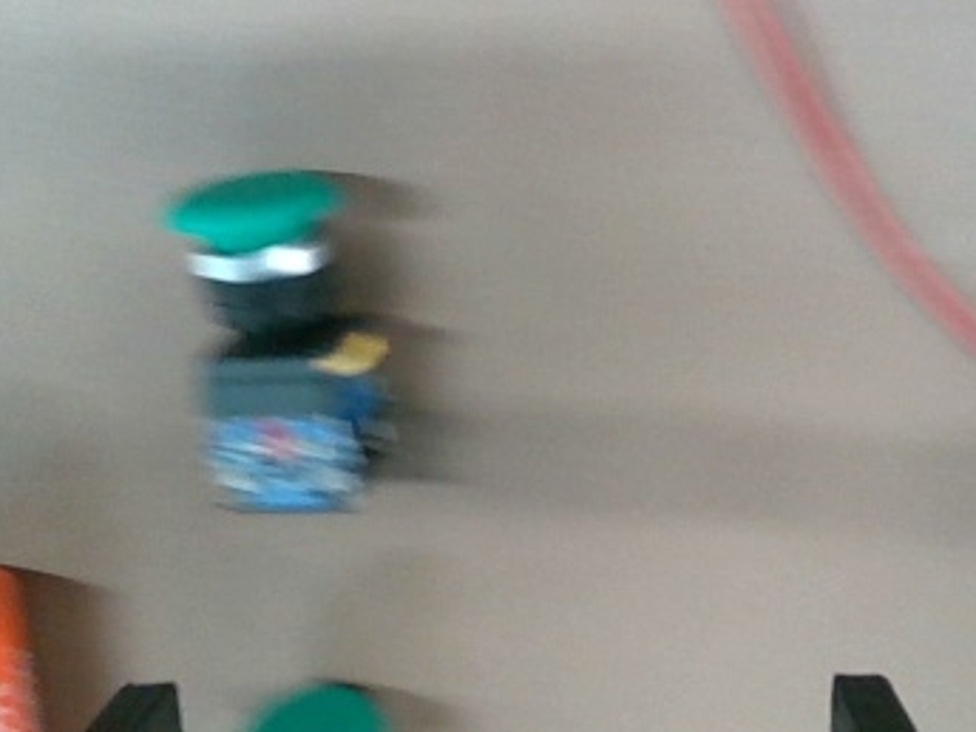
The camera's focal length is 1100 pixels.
how long is the green button at (x=262, y=211)
I need it in centimeters.
About 3.8 cm.
